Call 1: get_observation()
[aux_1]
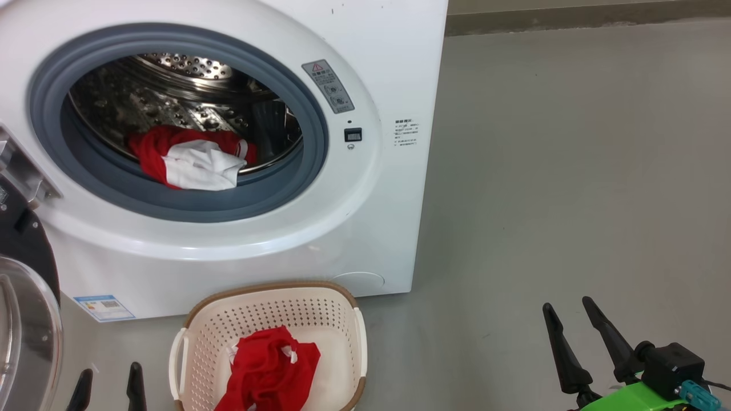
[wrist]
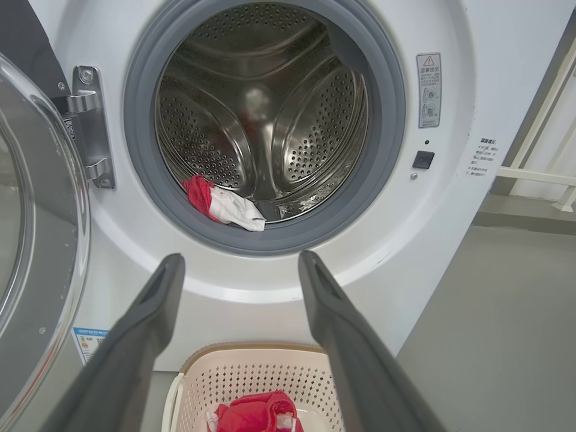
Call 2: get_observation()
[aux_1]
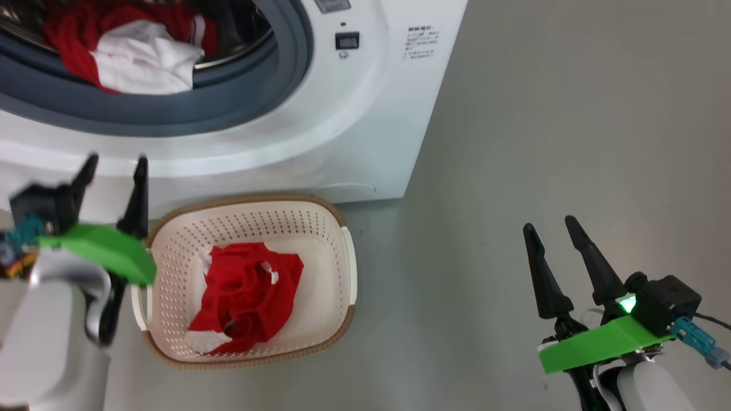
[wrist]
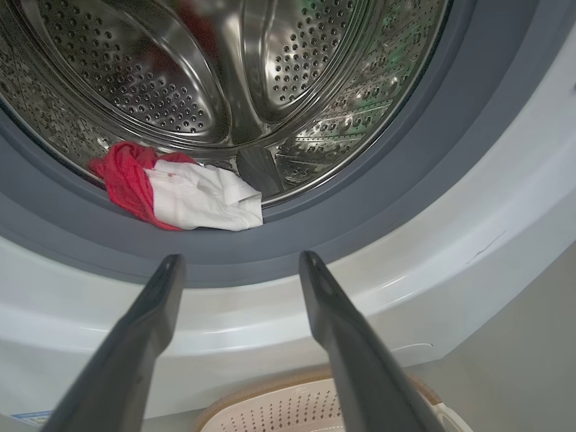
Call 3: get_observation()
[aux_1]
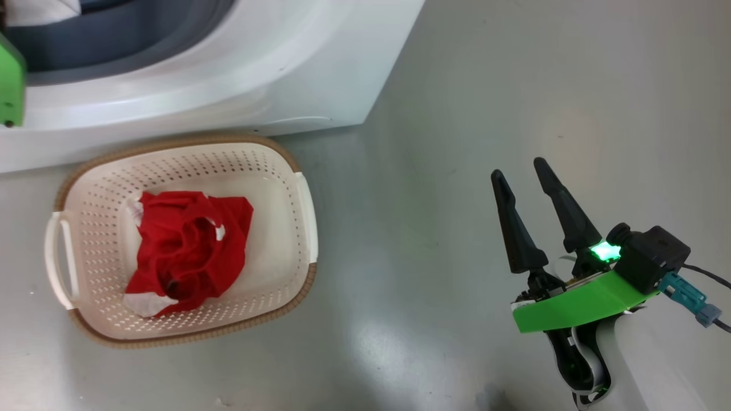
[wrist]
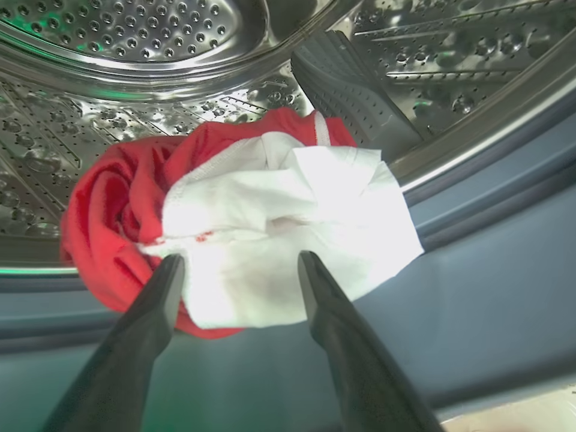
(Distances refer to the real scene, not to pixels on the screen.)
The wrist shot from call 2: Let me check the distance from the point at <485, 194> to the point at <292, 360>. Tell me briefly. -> ~23.0 centimeters
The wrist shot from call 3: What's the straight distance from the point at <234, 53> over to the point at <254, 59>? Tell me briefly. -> Roughly 2.1 centimeters.
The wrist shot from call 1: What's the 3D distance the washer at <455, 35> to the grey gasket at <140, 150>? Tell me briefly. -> Around 34.1 centimeters.
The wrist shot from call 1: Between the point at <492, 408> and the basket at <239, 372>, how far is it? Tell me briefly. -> It's about 56.7 centimeters.
